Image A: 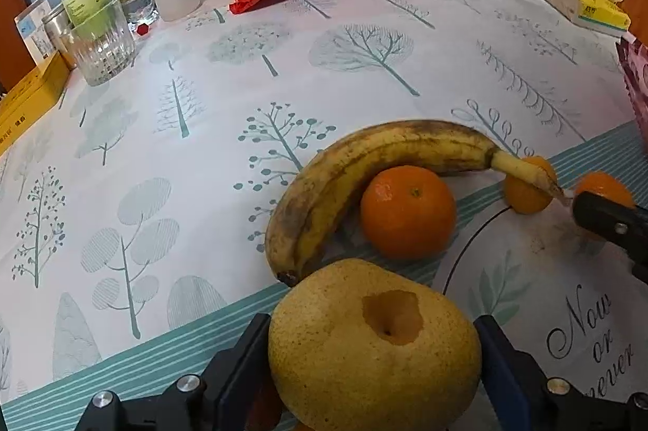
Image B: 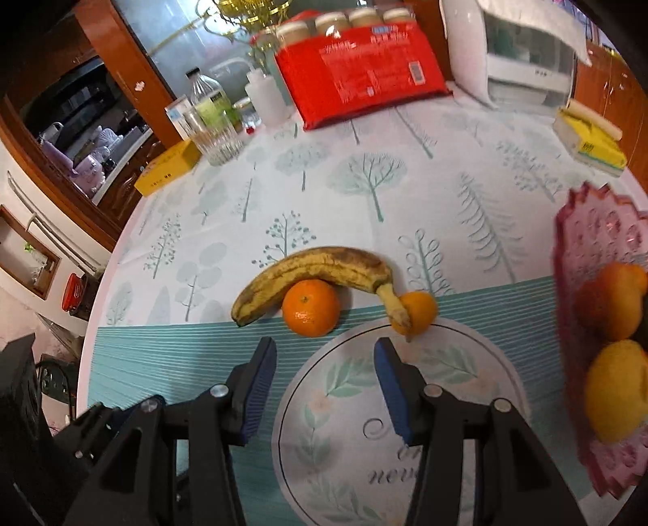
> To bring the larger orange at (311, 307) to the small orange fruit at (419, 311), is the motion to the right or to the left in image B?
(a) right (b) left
a
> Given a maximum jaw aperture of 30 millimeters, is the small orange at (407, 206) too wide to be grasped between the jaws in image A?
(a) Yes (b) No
a
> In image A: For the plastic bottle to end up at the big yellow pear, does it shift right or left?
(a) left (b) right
b
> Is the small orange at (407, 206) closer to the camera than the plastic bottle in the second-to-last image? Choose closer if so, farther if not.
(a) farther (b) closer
b
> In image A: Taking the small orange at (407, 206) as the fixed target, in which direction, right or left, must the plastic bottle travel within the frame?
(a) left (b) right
b
